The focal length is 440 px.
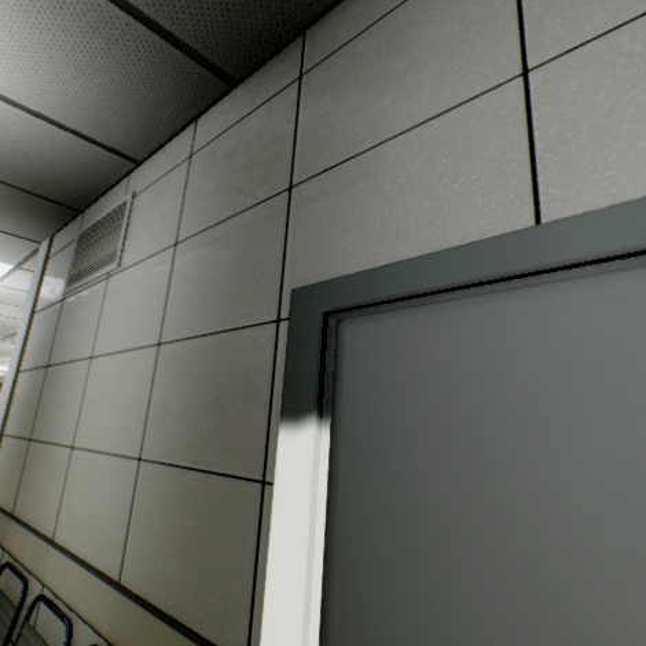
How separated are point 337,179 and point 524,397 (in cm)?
88

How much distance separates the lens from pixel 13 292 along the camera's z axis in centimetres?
571

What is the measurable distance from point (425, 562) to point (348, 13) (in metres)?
1.73

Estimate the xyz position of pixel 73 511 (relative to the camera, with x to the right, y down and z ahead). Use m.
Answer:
(-1.22, 0.92, 2.22)

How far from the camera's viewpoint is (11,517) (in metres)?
2.71

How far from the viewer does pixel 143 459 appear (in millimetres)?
1847

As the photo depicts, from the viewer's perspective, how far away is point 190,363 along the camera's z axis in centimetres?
176

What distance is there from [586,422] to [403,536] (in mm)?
443

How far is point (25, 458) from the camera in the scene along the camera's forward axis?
2.96 metres

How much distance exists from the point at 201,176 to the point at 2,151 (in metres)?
1.51

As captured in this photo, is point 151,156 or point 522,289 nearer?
point 522,289

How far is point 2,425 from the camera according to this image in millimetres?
3477

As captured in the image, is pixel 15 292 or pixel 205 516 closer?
pixel 205 516

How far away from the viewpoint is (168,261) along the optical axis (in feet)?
6.96

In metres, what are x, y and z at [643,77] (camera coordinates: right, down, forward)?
(0.62, -0.47, 0.82)

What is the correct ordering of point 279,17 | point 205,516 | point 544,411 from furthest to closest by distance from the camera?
1. point 279,17
2. point 205,516
3. point 544,411

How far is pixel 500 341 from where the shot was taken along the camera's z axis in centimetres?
89

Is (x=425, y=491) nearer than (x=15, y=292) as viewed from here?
Yes

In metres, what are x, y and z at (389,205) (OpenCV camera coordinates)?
(0.19, -0.33, 1.20)

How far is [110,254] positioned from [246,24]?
1.58 meters

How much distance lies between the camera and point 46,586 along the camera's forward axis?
212 centimetres

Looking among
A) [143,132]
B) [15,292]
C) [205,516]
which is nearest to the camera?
[205,516]

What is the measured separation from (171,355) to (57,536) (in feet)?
4.06
